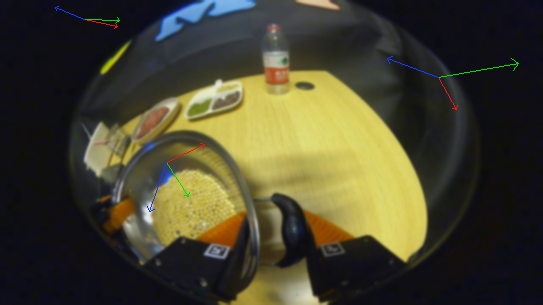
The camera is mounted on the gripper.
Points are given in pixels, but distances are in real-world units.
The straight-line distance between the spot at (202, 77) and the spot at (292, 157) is 0.46 meters.
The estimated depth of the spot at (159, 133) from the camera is 0.28 meters.
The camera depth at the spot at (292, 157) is 0.20 meters.
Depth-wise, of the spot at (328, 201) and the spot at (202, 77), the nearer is the spot at (328, 201).
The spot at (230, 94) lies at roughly 0.32 meters from the camera.
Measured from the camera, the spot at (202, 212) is 0.16 meters away.
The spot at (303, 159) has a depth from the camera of 0.20 meters.
